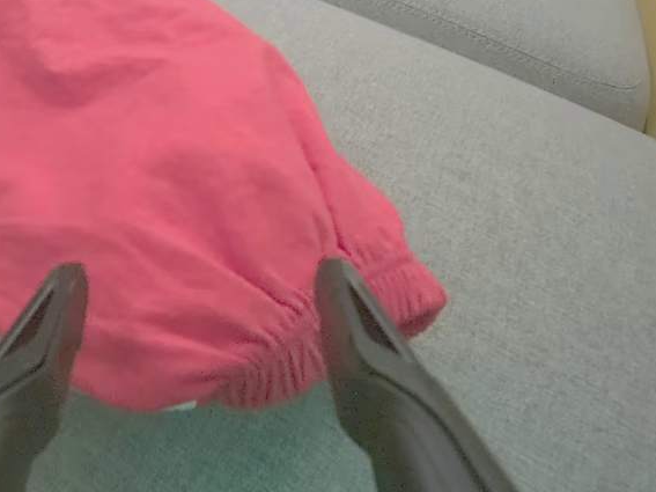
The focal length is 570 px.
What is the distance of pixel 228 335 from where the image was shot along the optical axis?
0.12m

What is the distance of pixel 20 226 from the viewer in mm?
133

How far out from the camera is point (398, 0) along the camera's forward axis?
0.58 meters

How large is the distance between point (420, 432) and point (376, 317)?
22 millimetres

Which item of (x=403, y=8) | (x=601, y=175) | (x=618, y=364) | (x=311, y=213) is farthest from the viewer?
(x=403, y=8)

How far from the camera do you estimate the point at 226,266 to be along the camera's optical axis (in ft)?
0.43

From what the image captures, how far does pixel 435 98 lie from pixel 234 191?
22.4 cm

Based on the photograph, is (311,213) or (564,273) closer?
(311,213)

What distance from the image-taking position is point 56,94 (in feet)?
0.55

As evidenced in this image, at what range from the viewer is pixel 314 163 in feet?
0.53

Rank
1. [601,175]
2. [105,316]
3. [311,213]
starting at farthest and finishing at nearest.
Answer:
[601,175], [311,213], [105,316]

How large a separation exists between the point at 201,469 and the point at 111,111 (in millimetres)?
107

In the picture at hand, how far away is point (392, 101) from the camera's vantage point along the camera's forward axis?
31.4 cm

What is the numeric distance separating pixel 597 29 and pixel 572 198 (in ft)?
1.34

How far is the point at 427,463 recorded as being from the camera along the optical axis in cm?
7.4

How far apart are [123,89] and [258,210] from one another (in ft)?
0.22

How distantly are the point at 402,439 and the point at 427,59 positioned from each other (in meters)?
0.34

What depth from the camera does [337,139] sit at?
26.9 centimetres

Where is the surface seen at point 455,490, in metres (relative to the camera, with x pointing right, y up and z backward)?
(0.014, -0.028, -0.070)

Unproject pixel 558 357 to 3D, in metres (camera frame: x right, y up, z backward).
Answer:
(0.079, -0.039, -0.224)

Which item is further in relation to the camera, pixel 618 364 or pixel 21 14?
pixel 618 364

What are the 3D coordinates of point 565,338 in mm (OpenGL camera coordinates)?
(84, -33, -231)
